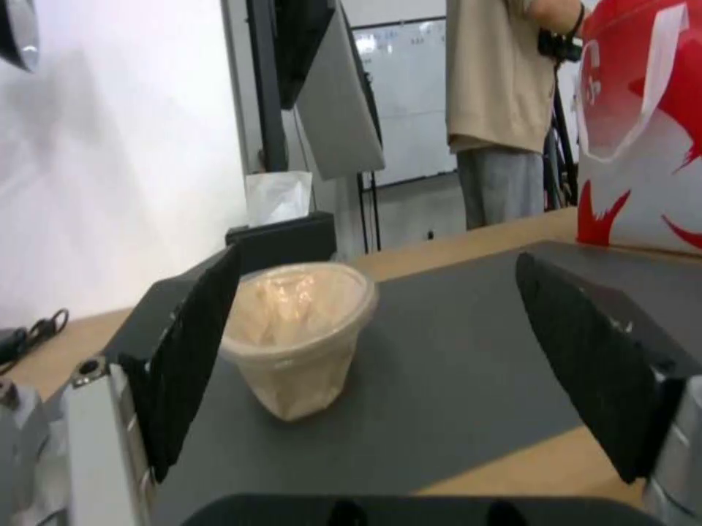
The camera's distance to point column 375, row 372 comes out to 37 cm.
The depth of point column 346, row 231 is 307 cm.
The z-distance from the camera to point column 235, row 114 is 76 cm.
Taking depth into account, point column 235, row 114 and point column 415, row 444 are 67 cm apart.
The distance between the lens and point column 148, row 235 is 74 cm.
